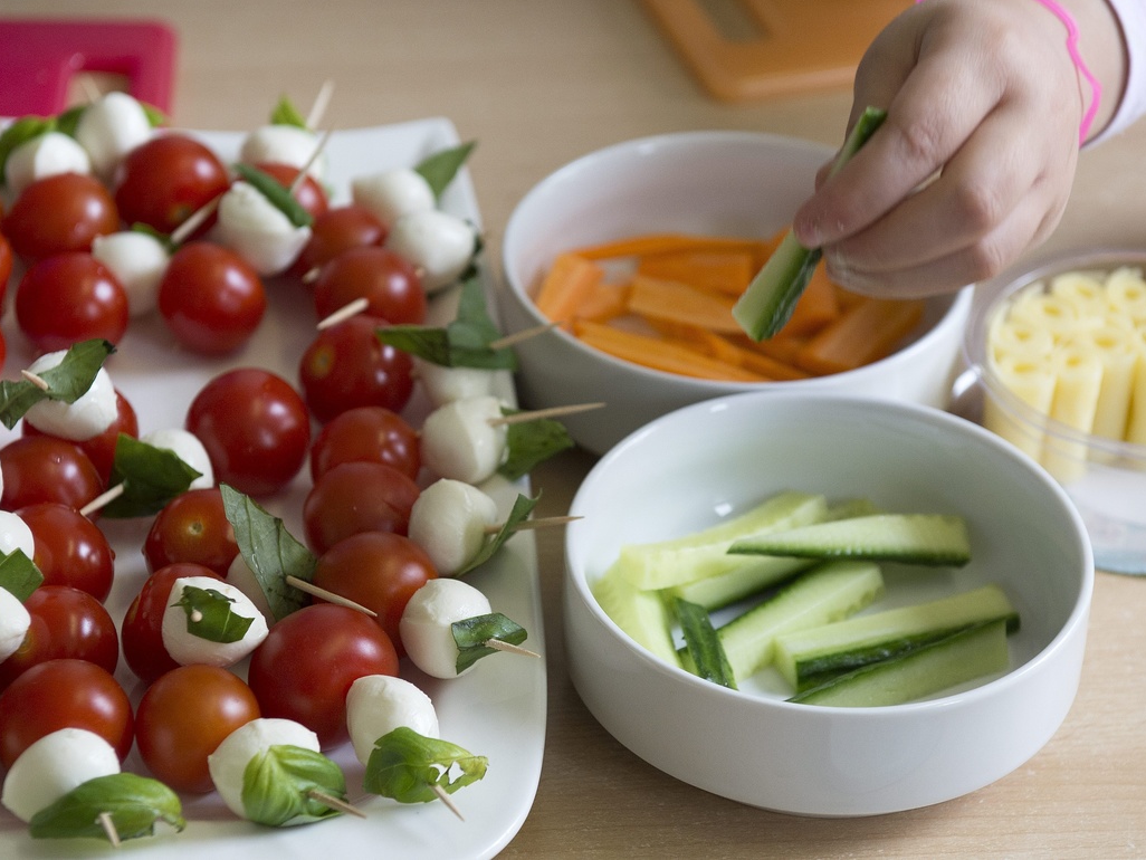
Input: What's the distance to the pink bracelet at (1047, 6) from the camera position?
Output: 64.2cm
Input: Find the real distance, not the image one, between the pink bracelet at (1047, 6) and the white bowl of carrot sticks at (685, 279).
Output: 14.9cm
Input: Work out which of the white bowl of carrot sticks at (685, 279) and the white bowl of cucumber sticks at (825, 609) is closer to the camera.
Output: The white bowl of cucumber sticks
